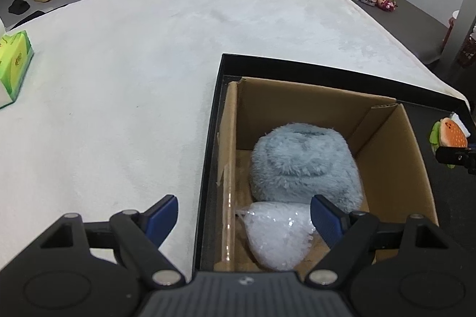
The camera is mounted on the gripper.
**Question:** please estimate depth for the cardboard box located at x=375, y=127
Answer in centimetres. Roughly is fine.
**Answer:** 24 centimetres

**Question:** Would you mind estimating how wide the fluffy light-blue plush is? Answer in centimetres. Roughly is fine.
**Answer:** 9 centimetres

